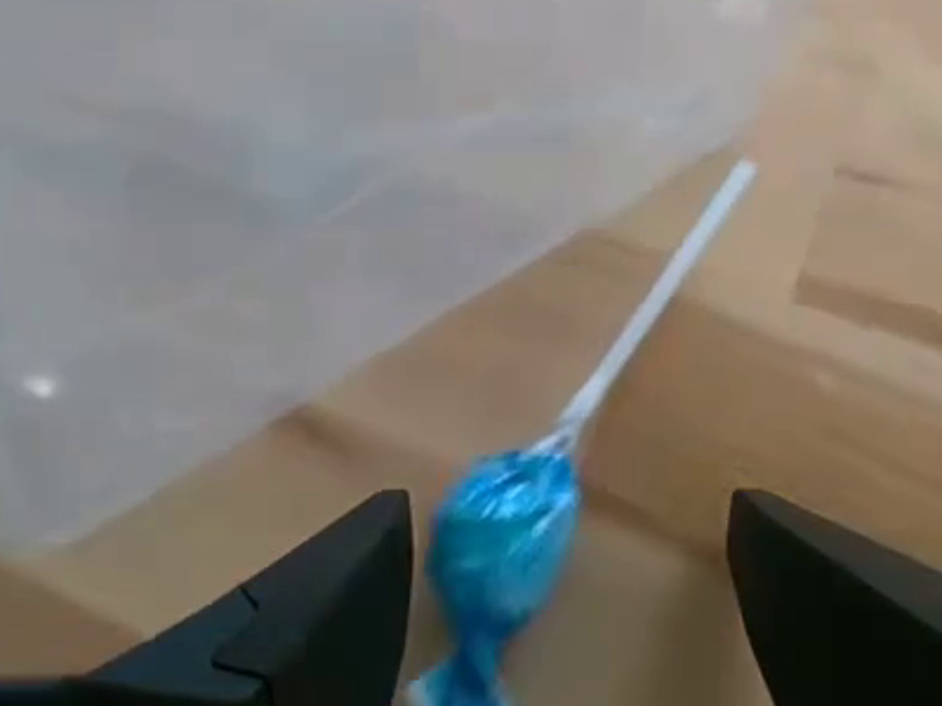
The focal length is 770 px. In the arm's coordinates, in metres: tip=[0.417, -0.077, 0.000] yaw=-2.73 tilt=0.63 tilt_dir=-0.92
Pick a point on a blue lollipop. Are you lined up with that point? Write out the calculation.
Blue lollipop: at (500, 551)
Going straight down, the gripper lands at: (585, 519)
Error right in the picture ≈ -0.012 m
Error up in the picture ≈ -0.005 m
Picture right, in the arm's axes = (cos(yaw), sin(yaw)) = (cos(-2.73), sin(-2.73)) = (-0.916, -0.400)
Picture up, in the arm's axes = (-sin(yaw), cos(yaw)) = (0.400, -0.916)
Move = error right × picture right + error up × picture up = -0.012 × (-0.916, -0.400) + (-0.005) × (0.400, -0.916) = (0.009, 0.009) m
New position = tip + move = (0.417, -0.077) + (0.009, 0.009) = (0.426, -0.068) m
Distance to move = √(0.009² + 0.009²) = 0.013 m
Lined up (within 0.02 m)? 0.013 < 0.02, so yes
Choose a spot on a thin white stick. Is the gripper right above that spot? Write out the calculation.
Thin white stick: at (658, 295)
Going straight down, the gripper lands at: (585, 519)
Error right in the picture ≈ 0.012 m
Error up in the picture ≈ 0.037 m
Picture right, in the arm's axes = (cos(yaw), sin(yaw)) = (cos(-2.73), sin(-2.73)) = (-0.916, -0.400)
Picture up, in the arm's axes = (-sin(yaw), cos(yaw)) = (0.400, -0.916)
Move = error right × picture right + error up × picture up = 0.012 × (-0.916, -0.400) + 0.037 × (0.400, -0.916) = (0.004, -0.039) m
New position = tip + move = (0.417, -0.077) + (0.004, -0.039) = (0.421, -0.116) m
Distance to move = √(0.004² + (-0.039)²) = 0.039 m
Lined up (within 0.02 m)? 0.039 ≥ 0.02, so no
